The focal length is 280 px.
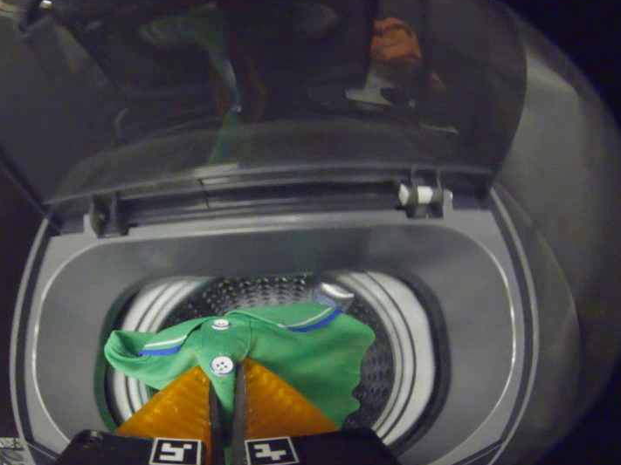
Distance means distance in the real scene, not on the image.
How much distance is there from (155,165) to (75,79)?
8.8 cm

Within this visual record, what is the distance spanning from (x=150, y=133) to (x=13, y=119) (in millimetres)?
105

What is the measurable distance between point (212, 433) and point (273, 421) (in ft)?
0.077

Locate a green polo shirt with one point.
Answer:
(310, 352)

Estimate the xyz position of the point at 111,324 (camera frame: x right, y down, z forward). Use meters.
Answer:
(-0.144, 0.079, 0.160)

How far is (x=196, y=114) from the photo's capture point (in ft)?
0.455

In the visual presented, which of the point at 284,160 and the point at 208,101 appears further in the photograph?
the point at 284,160

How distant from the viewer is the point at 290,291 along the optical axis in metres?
0.192

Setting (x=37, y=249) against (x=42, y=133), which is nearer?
(x=42, y=133)

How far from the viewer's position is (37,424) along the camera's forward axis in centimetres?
6.8

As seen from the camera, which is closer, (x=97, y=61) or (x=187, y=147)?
(x=97, y=61)

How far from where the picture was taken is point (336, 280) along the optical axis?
192 millimetres

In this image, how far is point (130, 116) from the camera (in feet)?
0.416

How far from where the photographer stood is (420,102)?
0.146 m

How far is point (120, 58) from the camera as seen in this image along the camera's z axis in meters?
0.093

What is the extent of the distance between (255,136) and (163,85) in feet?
0.210

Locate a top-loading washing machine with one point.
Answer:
[74,317]

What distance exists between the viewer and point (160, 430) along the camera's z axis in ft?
0.210

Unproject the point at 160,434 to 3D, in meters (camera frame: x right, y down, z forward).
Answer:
(-0.045, 0.081, 0.062)
